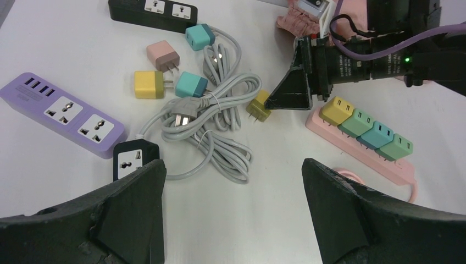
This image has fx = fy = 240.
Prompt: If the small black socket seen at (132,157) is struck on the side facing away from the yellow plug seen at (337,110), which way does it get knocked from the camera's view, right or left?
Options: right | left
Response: right

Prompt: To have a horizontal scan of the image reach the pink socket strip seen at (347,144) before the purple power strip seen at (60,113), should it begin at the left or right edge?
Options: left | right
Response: right

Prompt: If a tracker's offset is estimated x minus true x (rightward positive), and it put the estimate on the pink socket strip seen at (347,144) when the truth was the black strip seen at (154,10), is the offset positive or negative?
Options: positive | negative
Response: positive

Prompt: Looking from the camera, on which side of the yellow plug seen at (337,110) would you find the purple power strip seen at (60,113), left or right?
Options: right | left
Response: left

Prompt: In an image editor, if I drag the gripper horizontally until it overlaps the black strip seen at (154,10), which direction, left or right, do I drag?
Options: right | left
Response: left

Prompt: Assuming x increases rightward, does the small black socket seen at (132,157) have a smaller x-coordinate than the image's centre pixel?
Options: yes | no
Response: yes

